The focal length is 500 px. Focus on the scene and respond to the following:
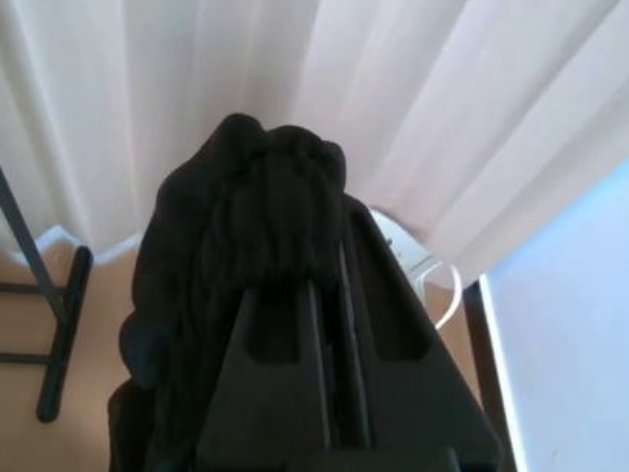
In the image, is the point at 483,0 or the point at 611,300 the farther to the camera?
the point at 611,300

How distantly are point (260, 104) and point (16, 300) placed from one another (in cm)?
74.8

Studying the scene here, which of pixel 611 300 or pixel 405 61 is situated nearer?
pixel 405 61

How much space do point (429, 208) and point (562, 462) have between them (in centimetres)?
54.9

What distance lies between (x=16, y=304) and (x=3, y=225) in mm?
188

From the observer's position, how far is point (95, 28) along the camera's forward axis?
27.78 inches

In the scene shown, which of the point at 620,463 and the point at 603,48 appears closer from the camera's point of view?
the point at 603,48

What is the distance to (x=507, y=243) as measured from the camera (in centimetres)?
114.5

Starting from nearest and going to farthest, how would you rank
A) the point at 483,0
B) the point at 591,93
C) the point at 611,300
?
the point at 483,0, the point at 591,93, the point at 611,300

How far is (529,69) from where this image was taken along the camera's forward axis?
2.431 ft

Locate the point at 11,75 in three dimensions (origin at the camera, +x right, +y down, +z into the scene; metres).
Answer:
(-0.501, -0.266, 0.783)

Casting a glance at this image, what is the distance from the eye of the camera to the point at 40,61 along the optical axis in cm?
68.9

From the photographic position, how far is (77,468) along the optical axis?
0.961m

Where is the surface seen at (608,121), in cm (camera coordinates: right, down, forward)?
(48.0, -18.8, 84.2)

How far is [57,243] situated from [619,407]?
1224 mm

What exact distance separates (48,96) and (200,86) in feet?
0.795

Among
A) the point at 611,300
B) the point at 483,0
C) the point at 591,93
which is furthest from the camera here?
the point at 611,300

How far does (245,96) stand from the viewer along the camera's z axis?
0.819 meters

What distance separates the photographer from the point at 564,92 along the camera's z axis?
778 mm

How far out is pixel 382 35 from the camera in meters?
0.687

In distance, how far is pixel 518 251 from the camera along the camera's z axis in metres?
1.200

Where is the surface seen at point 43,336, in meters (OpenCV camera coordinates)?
(-0.602, 0.224, 1.068)

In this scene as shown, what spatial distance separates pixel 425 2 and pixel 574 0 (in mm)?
188
